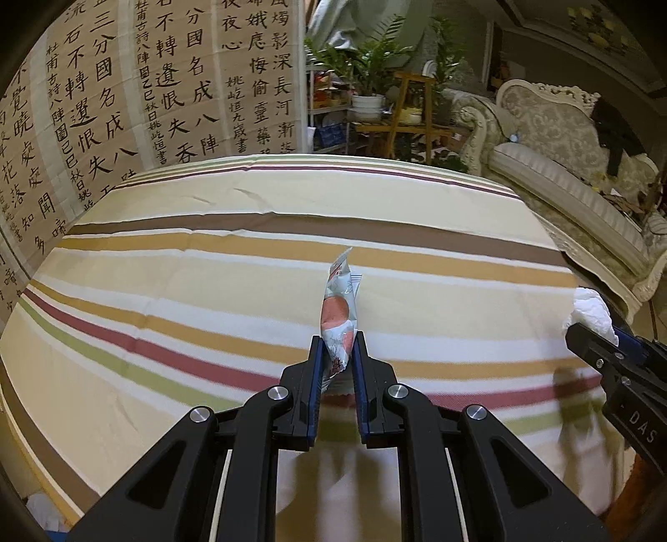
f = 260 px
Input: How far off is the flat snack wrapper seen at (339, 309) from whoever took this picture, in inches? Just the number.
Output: 4.7
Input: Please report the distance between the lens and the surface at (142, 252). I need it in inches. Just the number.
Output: 8.3
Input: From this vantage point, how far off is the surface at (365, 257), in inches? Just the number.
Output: 8.1
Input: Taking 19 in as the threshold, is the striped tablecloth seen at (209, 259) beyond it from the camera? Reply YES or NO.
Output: NO.
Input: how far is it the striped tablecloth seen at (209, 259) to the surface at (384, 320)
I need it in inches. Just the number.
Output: 6.1
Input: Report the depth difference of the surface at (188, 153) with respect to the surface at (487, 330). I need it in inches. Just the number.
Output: 20.7
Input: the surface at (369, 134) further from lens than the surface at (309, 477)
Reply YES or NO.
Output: YES.
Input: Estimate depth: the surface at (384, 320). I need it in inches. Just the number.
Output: 6.5
